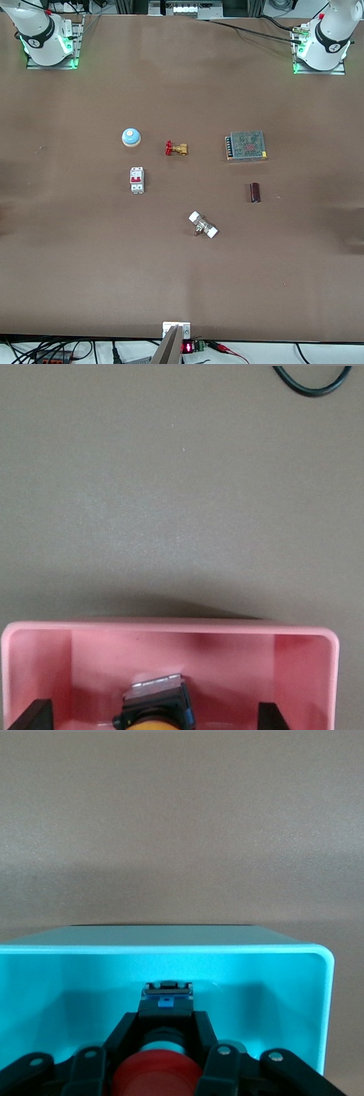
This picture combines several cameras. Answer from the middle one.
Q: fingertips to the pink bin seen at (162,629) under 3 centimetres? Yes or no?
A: no
